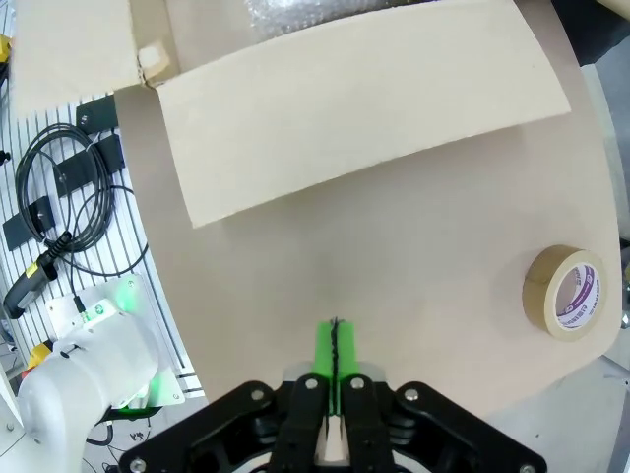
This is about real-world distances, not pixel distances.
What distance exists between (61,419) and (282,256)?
0.33 meters

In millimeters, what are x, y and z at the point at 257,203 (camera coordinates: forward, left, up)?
(250, 42, 30)

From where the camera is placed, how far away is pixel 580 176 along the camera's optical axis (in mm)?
353

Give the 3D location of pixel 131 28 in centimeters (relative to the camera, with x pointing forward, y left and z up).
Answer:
(24.3, 16.6, 19.6)

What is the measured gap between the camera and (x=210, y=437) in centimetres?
8.2

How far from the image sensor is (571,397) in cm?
131.6

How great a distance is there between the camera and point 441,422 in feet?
0.28

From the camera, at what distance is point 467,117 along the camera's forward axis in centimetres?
23.7

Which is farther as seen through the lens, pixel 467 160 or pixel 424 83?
pixel 467 160

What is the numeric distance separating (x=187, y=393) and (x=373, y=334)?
0.38 meters

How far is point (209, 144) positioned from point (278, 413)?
0.21 metres

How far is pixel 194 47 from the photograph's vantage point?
0.34 meters

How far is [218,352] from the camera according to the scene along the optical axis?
389 millimetres

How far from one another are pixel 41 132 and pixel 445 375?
74.7 cm

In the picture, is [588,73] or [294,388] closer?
[294,388]

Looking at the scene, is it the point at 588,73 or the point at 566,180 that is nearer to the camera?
the point at 566,180

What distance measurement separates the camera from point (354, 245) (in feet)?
1.21

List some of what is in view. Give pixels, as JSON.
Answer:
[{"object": "tape", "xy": [563, 294]}]
